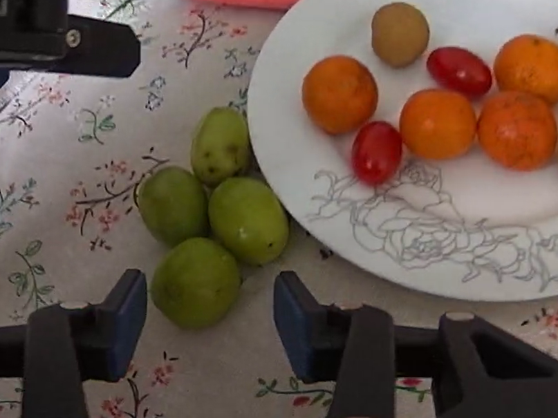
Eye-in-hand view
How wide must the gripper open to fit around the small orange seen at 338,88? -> 1.2 in
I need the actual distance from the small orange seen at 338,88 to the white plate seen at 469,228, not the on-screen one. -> 2.9 in
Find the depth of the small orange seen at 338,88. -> 7.7 in
